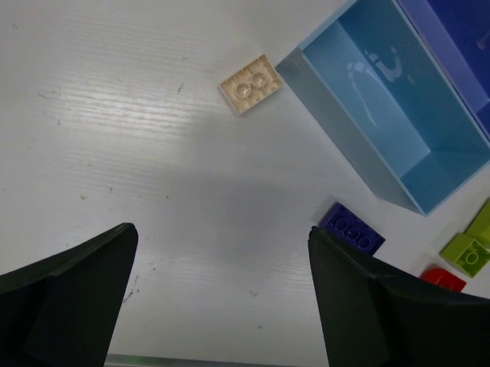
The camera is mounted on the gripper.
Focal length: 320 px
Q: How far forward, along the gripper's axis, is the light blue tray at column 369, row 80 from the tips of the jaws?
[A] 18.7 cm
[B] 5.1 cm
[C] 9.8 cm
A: [A] 18.7 cm
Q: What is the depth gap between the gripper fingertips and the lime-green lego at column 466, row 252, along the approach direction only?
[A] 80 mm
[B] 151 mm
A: [A] 80 mm
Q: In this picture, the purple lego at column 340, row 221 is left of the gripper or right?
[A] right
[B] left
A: [A] right
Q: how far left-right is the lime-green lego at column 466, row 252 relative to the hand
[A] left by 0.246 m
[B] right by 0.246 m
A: [B] right by 0.246 m
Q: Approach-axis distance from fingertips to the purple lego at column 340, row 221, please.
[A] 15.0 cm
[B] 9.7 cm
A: [B] 9.7 cm
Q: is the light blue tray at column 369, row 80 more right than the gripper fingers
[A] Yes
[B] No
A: [A] Yes
